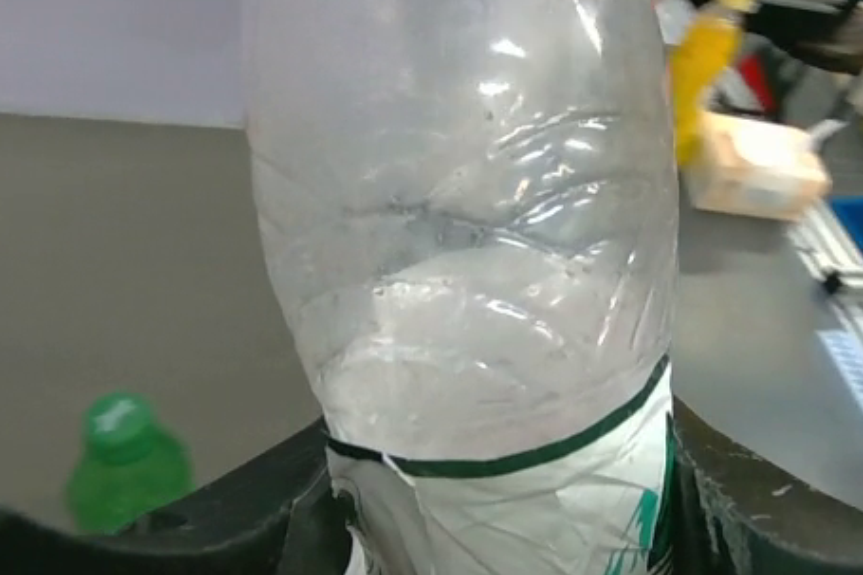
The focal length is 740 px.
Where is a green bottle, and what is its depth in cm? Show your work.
Position in the image: (133, 471)
Endpoints: (68, 484), (168, 433)
Size in pixels = sqrt((168 - 68)**2 + (484 - 433)**2) = 112 px
Physical size ~ 5.4 cm
Distance from the camera = focal length * physical size / size in pixels = 740 * 5.4 / 112 = 35.7 cm
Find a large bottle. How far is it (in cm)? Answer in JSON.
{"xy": [458, 126], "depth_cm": 7.7}
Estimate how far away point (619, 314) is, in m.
0.083
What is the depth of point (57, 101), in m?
0.697
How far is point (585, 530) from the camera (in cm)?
8.4
